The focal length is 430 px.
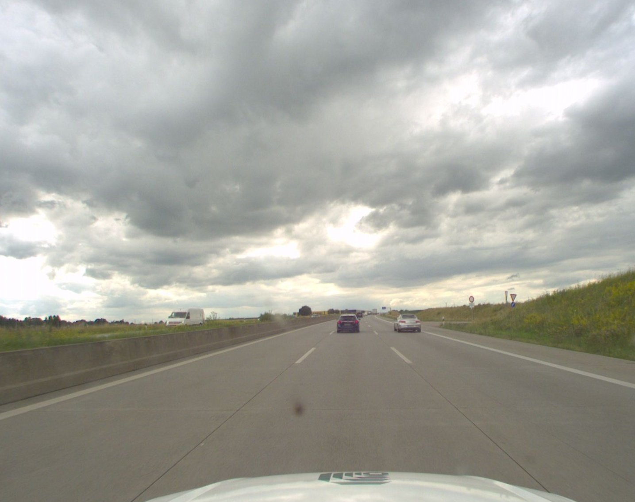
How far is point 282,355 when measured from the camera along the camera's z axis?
15.8 metres

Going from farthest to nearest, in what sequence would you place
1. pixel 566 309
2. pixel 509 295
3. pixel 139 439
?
1. pixel 509 295
2. pixel 566 309
3. pixel 139 439

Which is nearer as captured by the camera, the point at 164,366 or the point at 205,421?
the point at 205,421

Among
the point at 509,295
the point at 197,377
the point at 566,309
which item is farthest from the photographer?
the point at 509,295

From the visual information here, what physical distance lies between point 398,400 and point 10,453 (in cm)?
541

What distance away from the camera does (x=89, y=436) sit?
5459 mm

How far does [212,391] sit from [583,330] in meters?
20.4

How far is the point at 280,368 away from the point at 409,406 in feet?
19.6

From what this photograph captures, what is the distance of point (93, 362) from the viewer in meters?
10.5

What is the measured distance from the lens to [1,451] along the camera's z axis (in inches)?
194

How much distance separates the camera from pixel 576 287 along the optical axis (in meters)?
31.4

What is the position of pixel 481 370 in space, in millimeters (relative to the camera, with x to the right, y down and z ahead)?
(4275, 3063, 10567)

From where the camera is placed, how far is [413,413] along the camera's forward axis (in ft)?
20.3

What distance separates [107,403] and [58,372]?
244 cm

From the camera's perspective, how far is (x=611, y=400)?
6524mm

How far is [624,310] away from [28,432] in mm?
24589

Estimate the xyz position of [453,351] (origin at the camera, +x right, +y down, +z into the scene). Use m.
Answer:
(5.30, 3.87, 16.02)

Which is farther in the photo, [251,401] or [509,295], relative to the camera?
[509,295]

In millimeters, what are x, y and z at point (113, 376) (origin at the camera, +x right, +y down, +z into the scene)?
(-5196, 3190, 11067)

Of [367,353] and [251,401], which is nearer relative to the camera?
[251,401]

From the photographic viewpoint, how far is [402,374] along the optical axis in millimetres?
10225

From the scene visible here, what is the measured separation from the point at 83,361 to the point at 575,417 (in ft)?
33.4

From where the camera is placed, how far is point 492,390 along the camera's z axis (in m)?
7.88
